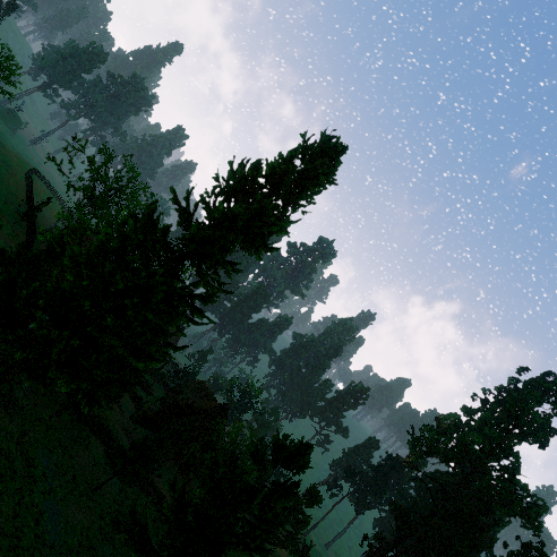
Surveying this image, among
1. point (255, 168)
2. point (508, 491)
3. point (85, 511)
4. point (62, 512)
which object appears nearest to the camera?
point (255, 168)

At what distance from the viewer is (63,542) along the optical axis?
18975 mm

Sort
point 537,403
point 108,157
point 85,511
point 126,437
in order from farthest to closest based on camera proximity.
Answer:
point 537,403, point 108,157, point 126,437, point 85,511

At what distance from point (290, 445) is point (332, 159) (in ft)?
50.6

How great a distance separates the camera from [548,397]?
63407 millimetres

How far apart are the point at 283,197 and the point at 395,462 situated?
73.6 metres

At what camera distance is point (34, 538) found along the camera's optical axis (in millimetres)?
17702

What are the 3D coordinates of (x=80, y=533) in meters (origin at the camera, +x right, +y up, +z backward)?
(-11.84, -15.25, -20.37)

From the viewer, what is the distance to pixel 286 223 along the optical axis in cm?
1784

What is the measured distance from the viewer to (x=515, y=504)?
51.2 metres

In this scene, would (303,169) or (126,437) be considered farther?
(126,437)

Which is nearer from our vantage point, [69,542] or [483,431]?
[69,542]

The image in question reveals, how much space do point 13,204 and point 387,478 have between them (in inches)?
3161

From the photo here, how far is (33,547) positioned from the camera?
56.9 ft

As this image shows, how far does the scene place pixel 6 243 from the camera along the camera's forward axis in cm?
3851

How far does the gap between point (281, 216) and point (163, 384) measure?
5215 centimetres

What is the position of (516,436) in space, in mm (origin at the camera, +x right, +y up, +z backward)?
(40520, -27121, -63015)

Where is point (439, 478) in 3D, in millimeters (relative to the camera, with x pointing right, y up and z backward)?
(27994, -35020, -63368)

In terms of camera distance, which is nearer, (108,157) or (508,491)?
(108,157)

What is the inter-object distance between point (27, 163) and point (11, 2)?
37054 mm

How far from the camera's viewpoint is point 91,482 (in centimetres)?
2426

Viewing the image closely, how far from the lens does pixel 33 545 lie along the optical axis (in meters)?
17.4

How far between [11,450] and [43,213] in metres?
62.4
